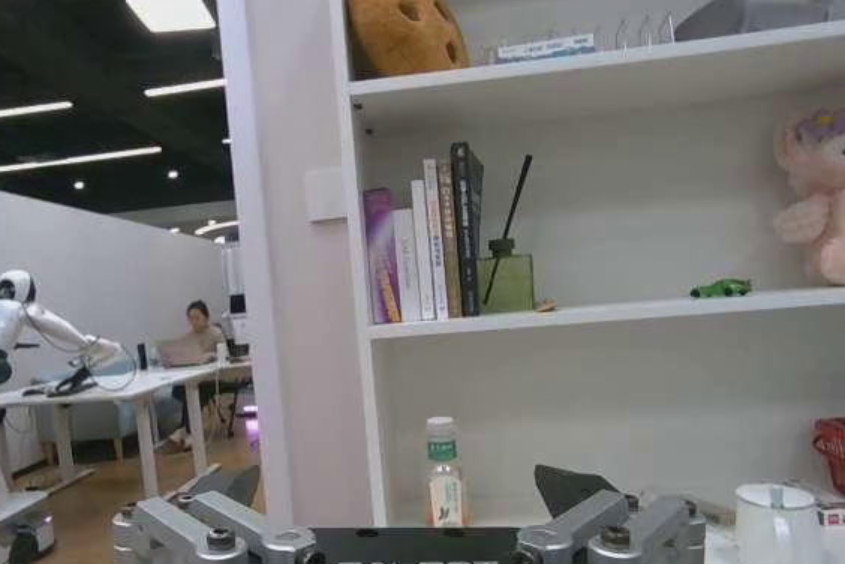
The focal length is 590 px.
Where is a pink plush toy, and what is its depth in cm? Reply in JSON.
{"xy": [809, 144], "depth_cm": 90.4}
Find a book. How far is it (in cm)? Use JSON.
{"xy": [430, 171], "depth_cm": 87.3}
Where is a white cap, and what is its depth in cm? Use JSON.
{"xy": [441, 426], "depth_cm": 84.5}
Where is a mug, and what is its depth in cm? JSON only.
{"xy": [776, 524], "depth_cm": 71.3}
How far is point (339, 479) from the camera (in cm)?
113.7
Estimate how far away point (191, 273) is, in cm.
622.4
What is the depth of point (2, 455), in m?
3.479
